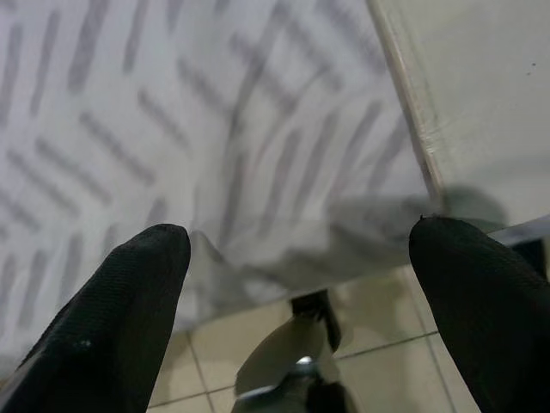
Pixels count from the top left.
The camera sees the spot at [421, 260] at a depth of 9.5 cm.
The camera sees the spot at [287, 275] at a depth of 11.4 cm.
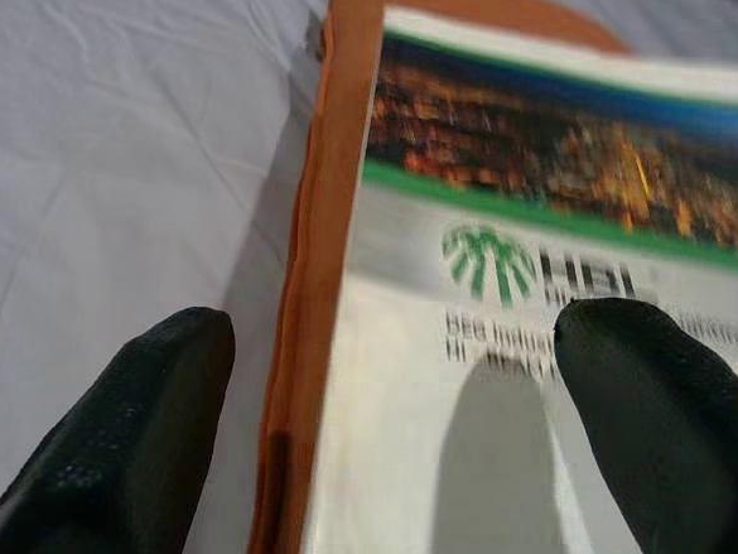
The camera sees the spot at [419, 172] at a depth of 15.3 cm.
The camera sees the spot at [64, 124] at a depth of 21.3 cm.
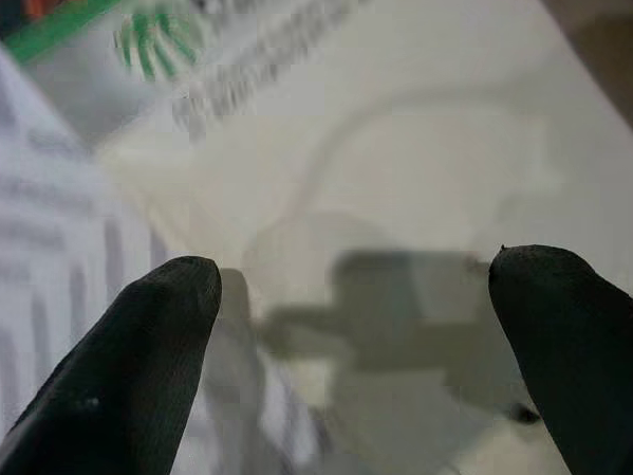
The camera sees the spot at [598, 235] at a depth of 12.2 cm.
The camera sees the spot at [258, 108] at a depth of 12.1 cm.
